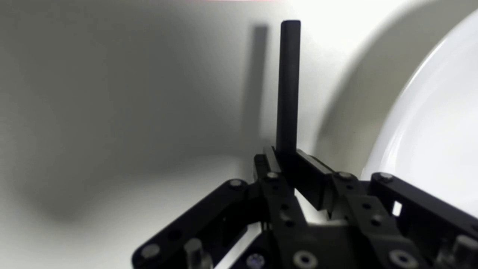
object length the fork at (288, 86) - 7 centimeters
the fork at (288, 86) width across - 1 centimeter
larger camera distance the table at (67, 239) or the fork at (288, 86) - the table
